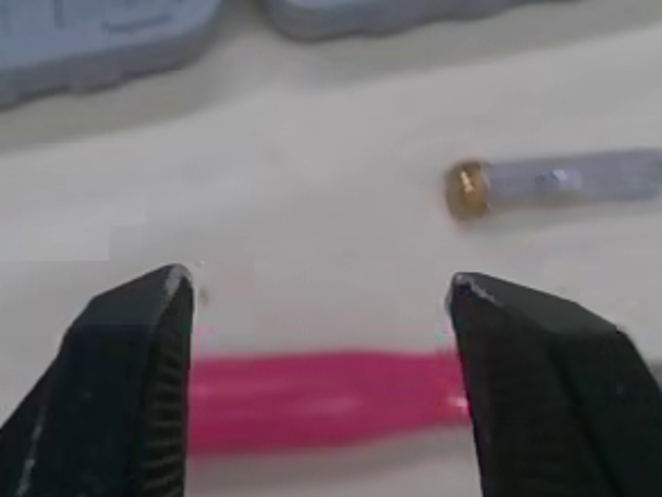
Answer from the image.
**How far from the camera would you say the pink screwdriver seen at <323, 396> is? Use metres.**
Around 0.184 metres.

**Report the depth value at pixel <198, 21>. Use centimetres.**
Around 20.4 centimetres.

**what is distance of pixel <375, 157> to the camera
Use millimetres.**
Around 220 millimetres.

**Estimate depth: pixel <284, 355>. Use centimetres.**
Around 18.8 centimetres.

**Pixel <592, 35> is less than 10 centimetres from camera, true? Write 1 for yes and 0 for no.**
0

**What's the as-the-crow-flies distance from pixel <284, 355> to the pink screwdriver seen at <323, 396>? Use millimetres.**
Around 12 millimetres.

